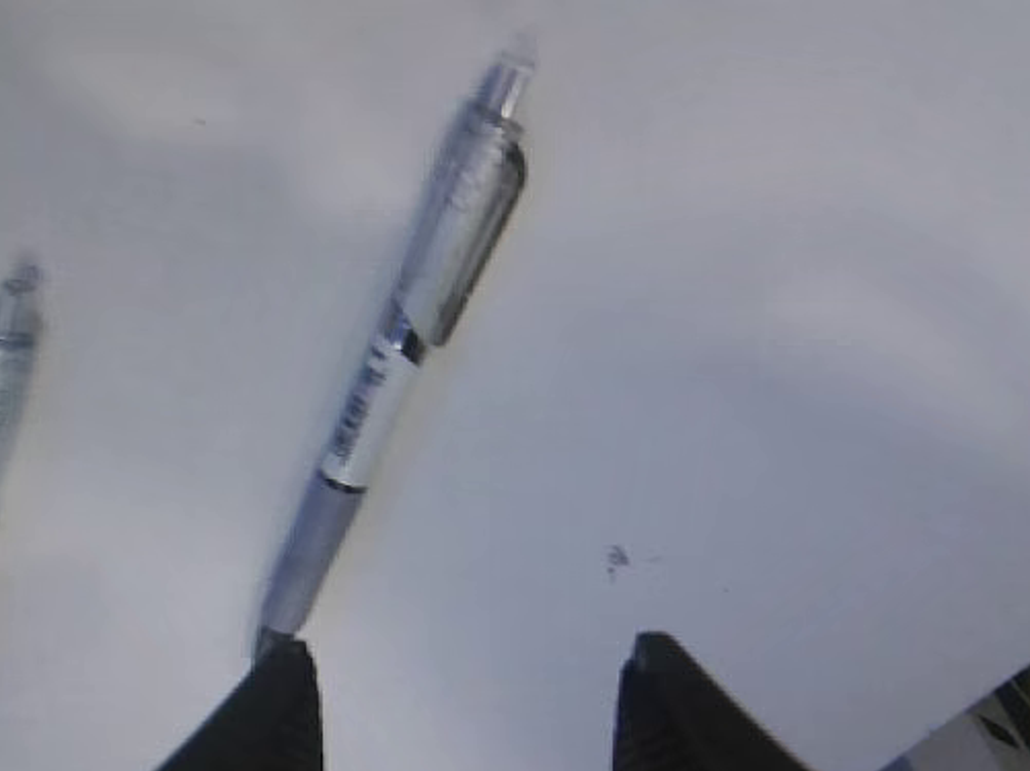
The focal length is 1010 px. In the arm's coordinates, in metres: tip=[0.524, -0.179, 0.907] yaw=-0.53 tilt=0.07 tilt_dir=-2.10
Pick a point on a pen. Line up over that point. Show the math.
Pen: pixel (397, 371)
Spot straight below the gripper: (453, 338)
Gap right in the picture ≈ -0.012 m
Gap up in the picture ≈ -0.005 m
Picture right, in the arm's axes = (cos(yaw), sin(yaw)) = (cos(-0.53), sin(-0.53)) = (0.863, -0.506)
Picture up, in the arm's axes = (-sin(yaw), cos(yaw)) = (0.506, 0.863)
Move = gap right · picture right + gap up · picture up = -0.012 · (0.863, -0.506) + (-0.005) · (0.506, 0.863) = (-0.013, 0.002) m
New position = tip + move = (0.524, -0.179) + (-0.013, 0.002) = (0.511, -0.177) m
Distance to move = √((-0.013)² + 0.002²) = 0.013 m
Lined up to begin with (within 0.02 m)? 0.013 < 0.02, so yes
